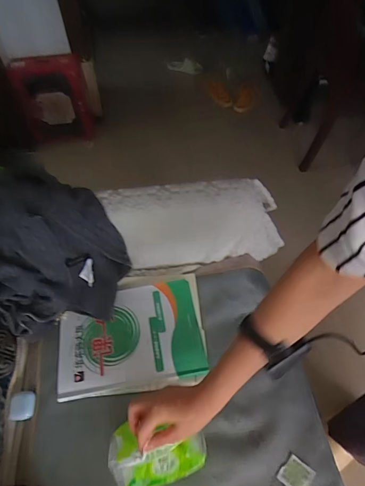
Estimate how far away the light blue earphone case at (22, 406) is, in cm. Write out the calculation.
Opposite edges: (22, 391), (22, 421)
Physical size ≈ 5.7 cm
Size in pixels = 421 - 391 = 30 px
Focal length ≈ 350 px
Depth = focal length · physical size / size in pixels = 350 · 5.7 / 30 = 66.5 cm
